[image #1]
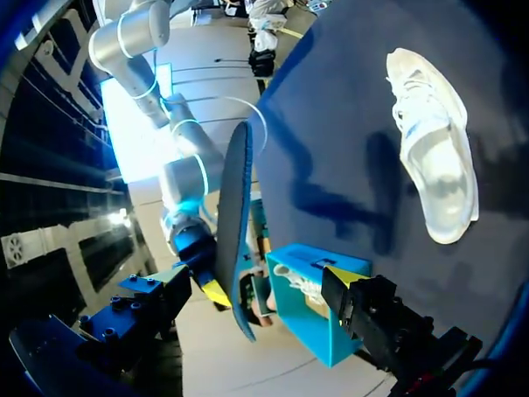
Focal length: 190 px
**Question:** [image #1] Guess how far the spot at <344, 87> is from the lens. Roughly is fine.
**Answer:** 0.3 meters

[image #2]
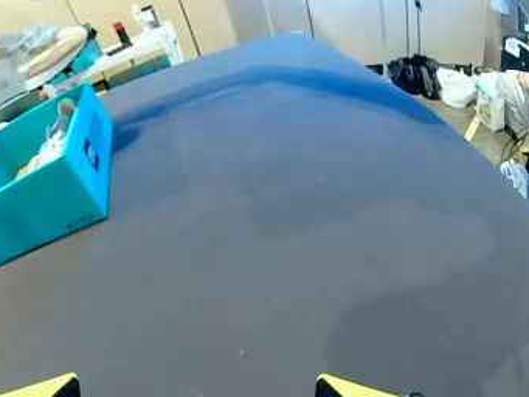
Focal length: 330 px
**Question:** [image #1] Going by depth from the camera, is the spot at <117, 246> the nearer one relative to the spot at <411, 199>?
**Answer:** no

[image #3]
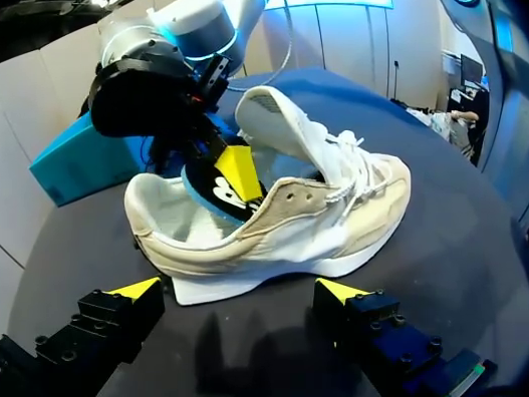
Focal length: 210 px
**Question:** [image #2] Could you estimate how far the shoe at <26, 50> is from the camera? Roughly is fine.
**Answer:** 0.4 meters

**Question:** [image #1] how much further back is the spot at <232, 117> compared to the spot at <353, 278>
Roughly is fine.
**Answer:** 2.0 meters

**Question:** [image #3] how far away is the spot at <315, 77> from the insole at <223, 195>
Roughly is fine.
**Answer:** 0.7 meters

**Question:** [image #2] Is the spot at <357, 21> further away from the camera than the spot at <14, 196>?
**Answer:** yes

